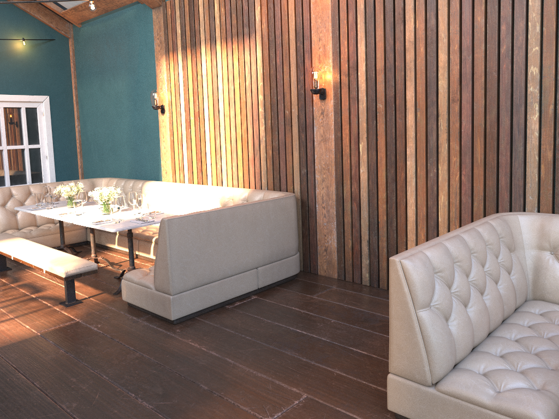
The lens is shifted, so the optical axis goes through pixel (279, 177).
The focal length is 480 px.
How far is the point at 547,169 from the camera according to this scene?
346cm

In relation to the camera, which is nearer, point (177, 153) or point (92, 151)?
point (177, 153)

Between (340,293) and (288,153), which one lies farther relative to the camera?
(288,153)

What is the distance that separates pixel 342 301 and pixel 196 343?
135cm

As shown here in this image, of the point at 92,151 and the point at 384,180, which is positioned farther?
the point at 92,151

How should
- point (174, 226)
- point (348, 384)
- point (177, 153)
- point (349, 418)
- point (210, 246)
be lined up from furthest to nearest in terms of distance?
1. point (177, 153)
2. point (210, 246)
3. point (174, 226)
4. point (348, 384)
5. point (349, 418)

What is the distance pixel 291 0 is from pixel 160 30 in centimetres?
235

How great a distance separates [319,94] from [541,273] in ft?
8.30

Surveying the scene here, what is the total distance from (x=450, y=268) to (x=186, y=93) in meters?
4.49

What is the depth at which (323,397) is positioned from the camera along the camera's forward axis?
8.91 ft

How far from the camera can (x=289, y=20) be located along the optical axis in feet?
16.2

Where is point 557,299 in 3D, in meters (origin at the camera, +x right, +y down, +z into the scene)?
(1.84, 0.81, 3.20)

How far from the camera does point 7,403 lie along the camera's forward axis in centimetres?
277

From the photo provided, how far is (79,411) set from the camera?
2.67 m

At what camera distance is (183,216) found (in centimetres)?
383

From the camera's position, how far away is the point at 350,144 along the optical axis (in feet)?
15.1

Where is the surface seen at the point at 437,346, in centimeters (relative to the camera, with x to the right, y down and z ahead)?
(75, 81, 231)

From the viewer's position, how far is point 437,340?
2312mm

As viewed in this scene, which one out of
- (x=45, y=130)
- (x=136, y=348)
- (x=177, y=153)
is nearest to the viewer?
(x=136, y=348)

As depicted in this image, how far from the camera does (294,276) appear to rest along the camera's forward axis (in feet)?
16.0

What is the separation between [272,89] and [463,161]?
2.20 m

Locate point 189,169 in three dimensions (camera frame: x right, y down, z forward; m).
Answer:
(-1.18, -0.10, 6.33)

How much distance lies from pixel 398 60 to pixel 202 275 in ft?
8.10
